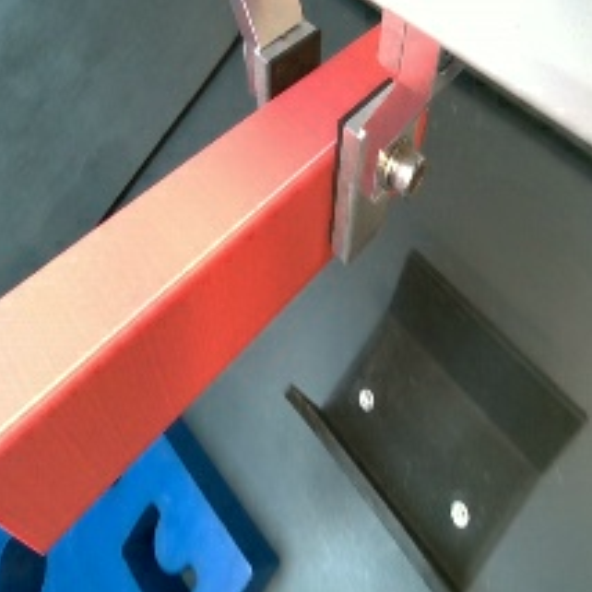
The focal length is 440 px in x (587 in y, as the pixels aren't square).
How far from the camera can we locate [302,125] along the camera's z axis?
0.437ft

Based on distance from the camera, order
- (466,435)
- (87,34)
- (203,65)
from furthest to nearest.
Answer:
1. (203,65)
2. (87,34)
3. (466,435)

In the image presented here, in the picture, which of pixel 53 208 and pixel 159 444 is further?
pixel 53 208

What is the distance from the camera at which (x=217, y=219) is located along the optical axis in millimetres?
116

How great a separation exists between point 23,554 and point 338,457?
24.8cm

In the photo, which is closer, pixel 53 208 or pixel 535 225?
pixel 535 225

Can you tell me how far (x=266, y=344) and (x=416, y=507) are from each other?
0.137 meters

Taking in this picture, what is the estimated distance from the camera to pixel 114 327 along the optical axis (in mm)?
100

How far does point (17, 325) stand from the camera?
0.101 meters

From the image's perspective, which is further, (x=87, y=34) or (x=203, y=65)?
(x=203, y=65)

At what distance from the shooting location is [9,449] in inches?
3.57

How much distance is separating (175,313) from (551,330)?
0.260 metres

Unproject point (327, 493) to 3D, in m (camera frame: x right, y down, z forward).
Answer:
(0.022, 0.101, 0.296)

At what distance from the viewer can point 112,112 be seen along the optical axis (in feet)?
1.291

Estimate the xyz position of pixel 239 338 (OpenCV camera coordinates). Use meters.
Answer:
(-0.018, 0.010, 0.136)

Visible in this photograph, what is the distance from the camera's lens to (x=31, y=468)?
0.097 meters

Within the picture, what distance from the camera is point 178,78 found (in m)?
0.406

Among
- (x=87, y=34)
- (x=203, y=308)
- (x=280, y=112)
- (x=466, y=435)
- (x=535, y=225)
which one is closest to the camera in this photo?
(x=203, y=308)

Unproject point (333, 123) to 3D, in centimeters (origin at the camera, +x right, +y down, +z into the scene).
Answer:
(1.1, -4.0, 13.3)

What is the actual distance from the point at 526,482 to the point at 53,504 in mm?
252

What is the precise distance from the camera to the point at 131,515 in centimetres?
27.9

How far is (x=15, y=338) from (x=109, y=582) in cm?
22.1

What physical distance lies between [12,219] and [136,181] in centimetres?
11.2
